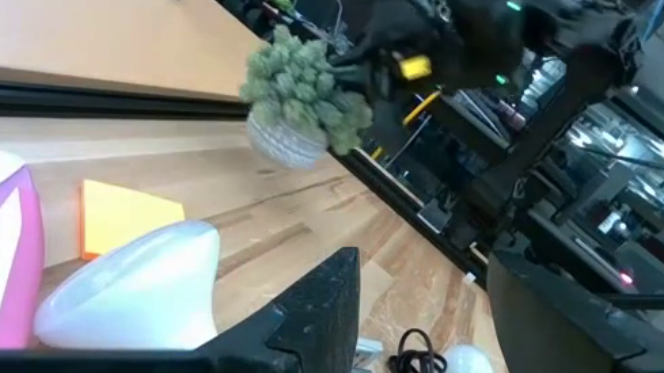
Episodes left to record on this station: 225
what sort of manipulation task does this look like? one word Pick-and-place
Is distance camera to the spot at pixel [561, 37] smaller than 20 cm? nope
What's the distance to the green plant ball @ [296, 92] from the camera position, in centimetres? Round it. Number only. 49
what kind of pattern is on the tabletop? wood grain planks
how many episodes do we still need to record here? There are 225 episodes left to record.
Quick sanity check: the spot at pixel [569, 193] more than 150 cm out from the camera? nope
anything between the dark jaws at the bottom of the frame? nothing gripped, jaws open
